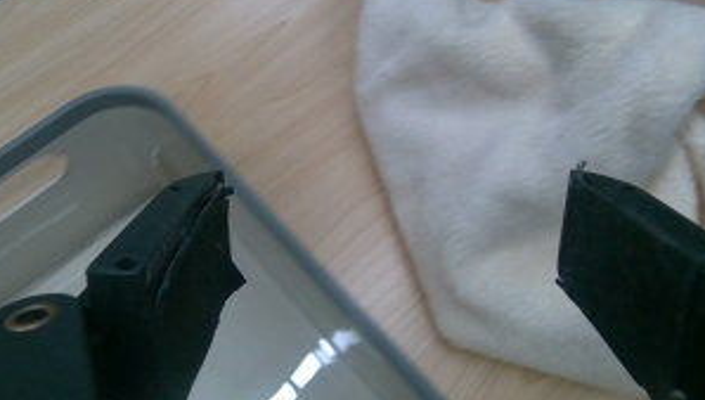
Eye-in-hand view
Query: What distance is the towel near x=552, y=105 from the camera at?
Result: 235mm
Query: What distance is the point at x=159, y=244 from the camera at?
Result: 74mm
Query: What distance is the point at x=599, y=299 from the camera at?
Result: 89mm
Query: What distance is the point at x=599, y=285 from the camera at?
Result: 89mm
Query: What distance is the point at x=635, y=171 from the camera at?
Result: 221mm
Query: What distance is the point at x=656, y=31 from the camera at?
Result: 212mm
